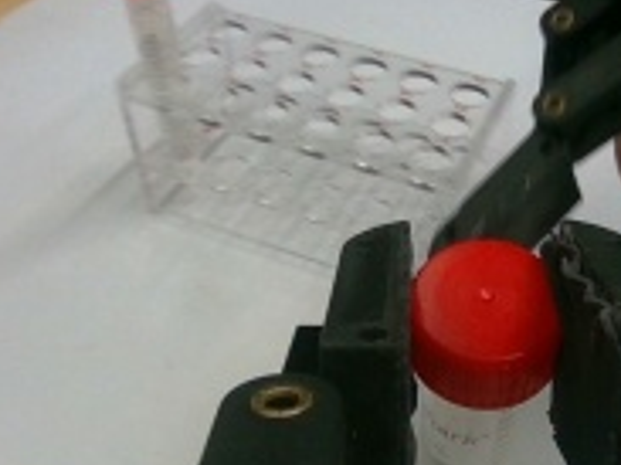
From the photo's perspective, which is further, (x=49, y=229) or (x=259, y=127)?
(x=49, y=229)

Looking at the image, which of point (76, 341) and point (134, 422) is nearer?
point (134, 422)

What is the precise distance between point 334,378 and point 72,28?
1.559ft

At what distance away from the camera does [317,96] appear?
324 millimetres

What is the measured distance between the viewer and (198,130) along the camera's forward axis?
12.67 inches

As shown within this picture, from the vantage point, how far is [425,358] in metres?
0.087

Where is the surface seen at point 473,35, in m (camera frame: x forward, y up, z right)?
(0.474, 0.128, 0.107)

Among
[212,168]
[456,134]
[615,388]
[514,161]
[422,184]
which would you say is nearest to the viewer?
[615,388]

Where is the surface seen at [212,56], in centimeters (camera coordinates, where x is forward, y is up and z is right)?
(34.8, 8.0, -4.3)

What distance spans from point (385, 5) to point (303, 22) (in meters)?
0.058

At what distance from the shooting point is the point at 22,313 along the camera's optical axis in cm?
33.5

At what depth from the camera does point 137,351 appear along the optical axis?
0.316 m

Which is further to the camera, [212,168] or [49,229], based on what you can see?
[49,229]

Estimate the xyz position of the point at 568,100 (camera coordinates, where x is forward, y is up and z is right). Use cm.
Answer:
(16.1, 3.0, 5.8)

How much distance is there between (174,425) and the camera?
0.290 m

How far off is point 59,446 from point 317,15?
324 millimetres

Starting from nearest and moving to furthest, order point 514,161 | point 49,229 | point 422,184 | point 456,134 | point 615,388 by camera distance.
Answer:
1. point 615,388
2. point 514,161
3. point 422,184
4. point 456,134
5. point 49,229

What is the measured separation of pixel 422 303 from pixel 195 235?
283 mm

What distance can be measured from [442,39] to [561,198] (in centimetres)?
32.7

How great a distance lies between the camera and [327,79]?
331 millimetres

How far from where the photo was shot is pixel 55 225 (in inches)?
14.66

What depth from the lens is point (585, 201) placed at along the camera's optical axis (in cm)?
36.5

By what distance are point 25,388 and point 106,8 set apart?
29.9cm
